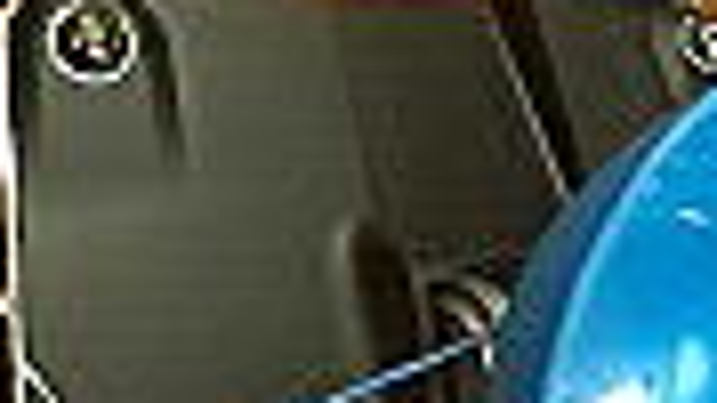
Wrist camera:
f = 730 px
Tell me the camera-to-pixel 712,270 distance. About 18.7 centimetres.
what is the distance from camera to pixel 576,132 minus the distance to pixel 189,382 Pixel 576,132 is 16.9 centimetres farther back.
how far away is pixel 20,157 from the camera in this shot Roughly 44.5 centimetres.
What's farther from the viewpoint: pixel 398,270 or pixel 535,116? Farther: pixel 535,116
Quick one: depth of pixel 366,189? It's about 50.5 centimetres away.
